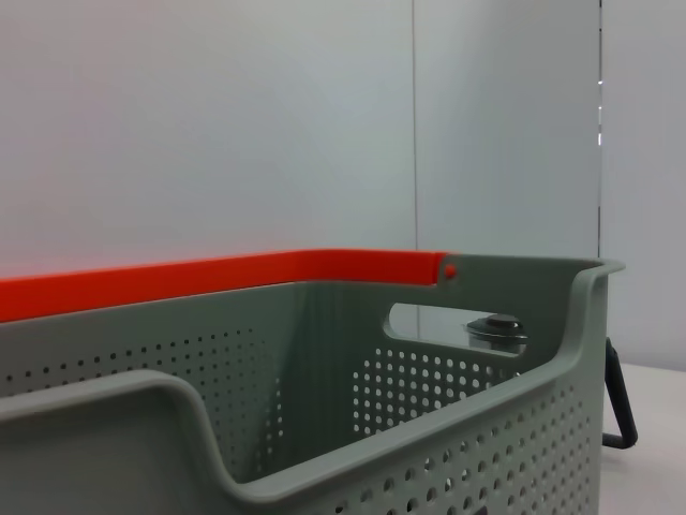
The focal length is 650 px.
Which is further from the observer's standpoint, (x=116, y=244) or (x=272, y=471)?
(x=272, y=471)

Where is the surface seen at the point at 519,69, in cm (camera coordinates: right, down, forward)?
(20.9, -22.1, 75.3)

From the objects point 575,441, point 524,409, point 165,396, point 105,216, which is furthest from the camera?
point 105,216

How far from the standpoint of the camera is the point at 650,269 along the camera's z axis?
2.877ft

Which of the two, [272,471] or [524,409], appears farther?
[272,471]

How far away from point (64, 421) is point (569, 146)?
32.16 inches

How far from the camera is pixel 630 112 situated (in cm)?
87.0

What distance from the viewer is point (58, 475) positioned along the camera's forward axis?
13.9cm

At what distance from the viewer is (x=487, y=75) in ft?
2.322

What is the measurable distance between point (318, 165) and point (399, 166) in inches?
4.11

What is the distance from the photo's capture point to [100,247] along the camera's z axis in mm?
415

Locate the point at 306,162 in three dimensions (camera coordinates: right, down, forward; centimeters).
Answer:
(-2.5, -8.2, 53.4)

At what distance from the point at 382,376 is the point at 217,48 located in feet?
0.865

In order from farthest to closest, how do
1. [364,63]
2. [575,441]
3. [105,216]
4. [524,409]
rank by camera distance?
[364,63]
[105,216]
[575,441]
[524,409]

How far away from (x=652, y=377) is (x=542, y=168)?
290 mm

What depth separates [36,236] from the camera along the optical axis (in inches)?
15.24

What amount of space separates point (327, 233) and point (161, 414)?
1.345 feet

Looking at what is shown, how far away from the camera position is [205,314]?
1.479 feet

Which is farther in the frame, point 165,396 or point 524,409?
point 524,409

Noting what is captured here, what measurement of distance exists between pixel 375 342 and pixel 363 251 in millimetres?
68

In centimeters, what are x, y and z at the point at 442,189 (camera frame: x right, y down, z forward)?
(10.8, -7.4, 66.5)

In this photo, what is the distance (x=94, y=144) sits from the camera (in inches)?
16.13

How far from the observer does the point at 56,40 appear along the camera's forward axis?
15.26 inches
